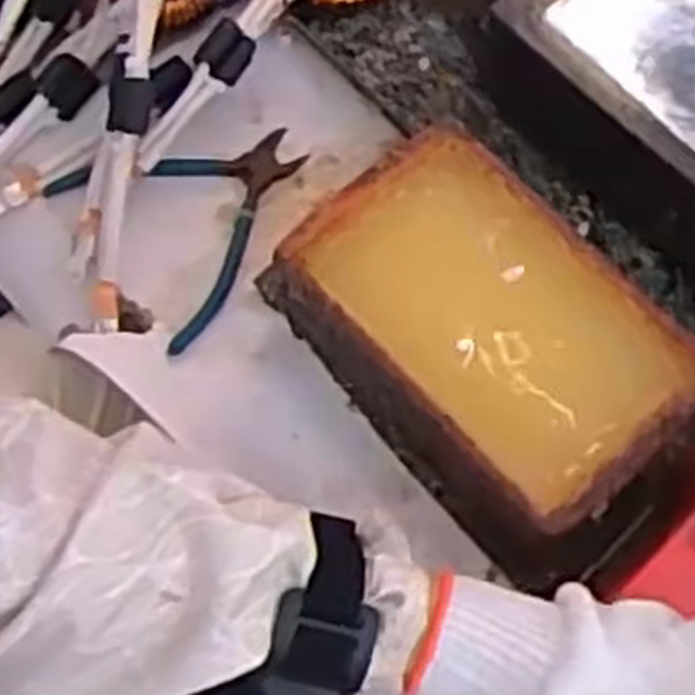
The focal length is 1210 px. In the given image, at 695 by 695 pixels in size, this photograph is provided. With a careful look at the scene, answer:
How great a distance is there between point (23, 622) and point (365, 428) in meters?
0.284

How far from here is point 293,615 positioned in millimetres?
425

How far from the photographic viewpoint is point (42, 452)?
401mm

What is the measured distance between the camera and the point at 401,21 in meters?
0.762

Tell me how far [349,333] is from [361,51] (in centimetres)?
23.5

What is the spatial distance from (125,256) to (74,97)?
0.105 meters

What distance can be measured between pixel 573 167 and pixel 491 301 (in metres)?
0.145

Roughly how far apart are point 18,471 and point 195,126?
0.375 m

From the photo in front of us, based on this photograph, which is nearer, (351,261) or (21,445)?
(21,445)

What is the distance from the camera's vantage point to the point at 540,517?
568 mm

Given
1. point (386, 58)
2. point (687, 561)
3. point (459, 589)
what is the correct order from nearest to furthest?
point (459, 589) < point (687, 561) < point (386, 58)

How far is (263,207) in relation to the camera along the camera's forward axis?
0.700 m

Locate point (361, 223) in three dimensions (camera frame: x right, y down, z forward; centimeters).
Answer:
(0.7, -6.5, 63.4)

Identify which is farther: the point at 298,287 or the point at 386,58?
the point at 386,58

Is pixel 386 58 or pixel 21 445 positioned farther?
pixel 386 58

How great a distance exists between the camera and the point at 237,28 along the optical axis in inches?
27.27

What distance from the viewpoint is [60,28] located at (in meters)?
0.750

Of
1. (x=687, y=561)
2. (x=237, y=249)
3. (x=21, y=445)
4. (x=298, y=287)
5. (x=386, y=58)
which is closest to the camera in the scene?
(x=21, y=445)

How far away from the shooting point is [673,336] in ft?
2.026

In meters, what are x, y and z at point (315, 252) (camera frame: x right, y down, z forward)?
(-0.016, -0.049, 0.622)

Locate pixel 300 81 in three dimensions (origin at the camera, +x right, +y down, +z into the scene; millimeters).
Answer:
(-29, -164, 739)

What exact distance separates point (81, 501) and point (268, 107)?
386mm

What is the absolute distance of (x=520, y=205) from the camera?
2.135ft
